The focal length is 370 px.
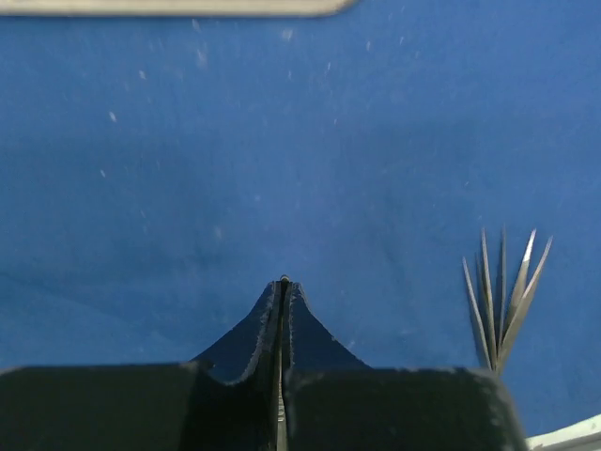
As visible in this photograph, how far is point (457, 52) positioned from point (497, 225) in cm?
12.2

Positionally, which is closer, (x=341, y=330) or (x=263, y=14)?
(x=263, y=14)

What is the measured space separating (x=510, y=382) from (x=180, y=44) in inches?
13.66

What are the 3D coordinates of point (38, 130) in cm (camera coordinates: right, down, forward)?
(-13.5, -5.0, 18.2)

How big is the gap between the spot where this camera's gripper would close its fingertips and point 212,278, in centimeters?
8.7

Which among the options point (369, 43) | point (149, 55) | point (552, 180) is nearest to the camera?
point (149, 55)

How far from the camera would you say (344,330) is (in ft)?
0.825

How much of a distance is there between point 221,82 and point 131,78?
0.045 metres

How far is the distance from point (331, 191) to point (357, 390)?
0.645 feet

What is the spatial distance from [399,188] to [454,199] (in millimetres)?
42

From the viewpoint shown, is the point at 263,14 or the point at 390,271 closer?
the point at 263,14

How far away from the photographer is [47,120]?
0.182 metres

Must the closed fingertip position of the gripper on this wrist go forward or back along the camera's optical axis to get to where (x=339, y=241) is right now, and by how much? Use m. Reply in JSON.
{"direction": "forward", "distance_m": 0.086}

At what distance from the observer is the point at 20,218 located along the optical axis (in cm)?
18.9

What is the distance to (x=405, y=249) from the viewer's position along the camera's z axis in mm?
248

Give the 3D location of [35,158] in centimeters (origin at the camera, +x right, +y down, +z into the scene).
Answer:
(-13.9, -3.6, 18.5)

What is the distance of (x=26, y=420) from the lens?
0.030 metres

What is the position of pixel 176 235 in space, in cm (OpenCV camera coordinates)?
(-7.5, 0.4, 20.9)

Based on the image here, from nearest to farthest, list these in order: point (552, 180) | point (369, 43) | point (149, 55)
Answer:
point (149, 55), point (369, 43), point (552, 180)

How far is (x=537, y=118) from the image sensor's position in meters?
0.248

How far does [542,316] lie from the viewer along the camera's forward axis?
0.966 feet

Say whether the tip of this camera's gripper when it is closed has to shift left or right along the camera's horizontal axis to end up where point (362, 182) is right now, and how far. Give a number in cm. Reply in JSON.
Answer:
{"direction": "right", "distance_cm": 4.3}

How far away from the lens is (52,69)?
178 millimetres

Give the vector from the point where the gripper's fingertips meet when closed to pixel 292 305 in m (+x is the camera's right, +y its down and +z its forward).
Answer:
(0.004, 0.000, -0.032)

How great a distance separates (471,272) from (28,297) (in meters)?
0.282

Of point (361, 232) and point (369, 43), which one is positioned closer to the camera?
point (369, 43)

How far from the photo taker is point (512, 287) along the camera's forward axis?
0.916ft
